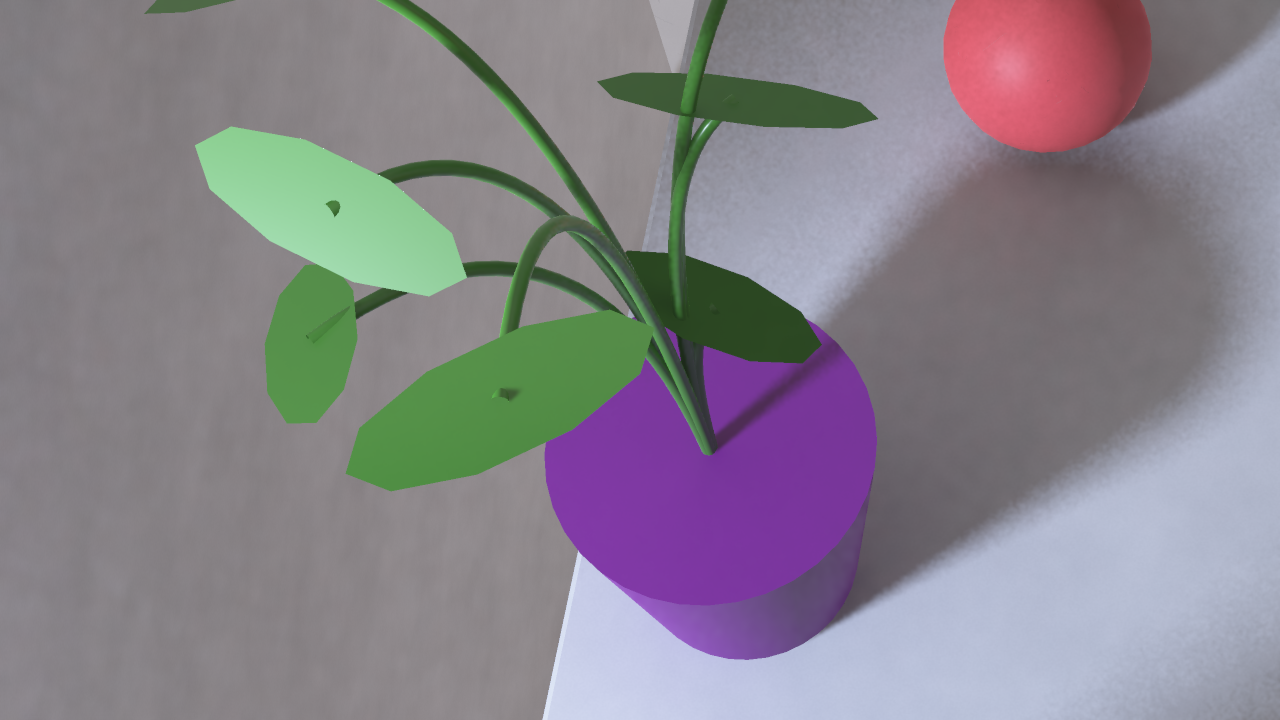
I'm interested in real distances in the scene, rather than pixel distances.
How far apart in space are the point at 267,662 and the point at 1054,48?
0.53 meters

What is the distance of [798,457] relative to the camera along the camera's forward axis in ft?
4.01

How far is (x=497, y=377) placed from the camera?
0.92m

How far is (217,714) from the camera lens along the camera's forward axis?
64.00 inches

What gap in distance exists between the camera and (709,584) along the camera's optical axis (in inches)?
47.67

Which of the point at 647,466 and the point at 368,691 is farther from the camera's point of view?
the point at 368,691

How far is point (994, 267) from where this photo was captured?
1.34 m

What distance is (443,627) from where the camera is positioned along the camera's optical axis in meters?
1.95

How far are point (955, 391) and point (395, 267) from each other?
37.9 cm

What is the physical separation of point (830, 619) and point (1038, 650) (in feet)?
0.21

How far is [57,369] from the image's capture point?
1.41 meters

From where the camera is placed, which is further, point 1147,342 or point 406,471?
point 1147,342

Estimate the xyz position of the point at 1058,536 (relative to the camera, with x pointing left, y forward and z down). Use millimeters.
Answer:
(-131, 1296, 55)

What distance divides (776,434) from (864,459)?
28 mm

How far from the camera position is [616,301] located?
222.7 cm

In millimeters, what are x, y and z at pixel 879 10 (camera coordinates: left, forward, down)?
(-80, 1381, -117)
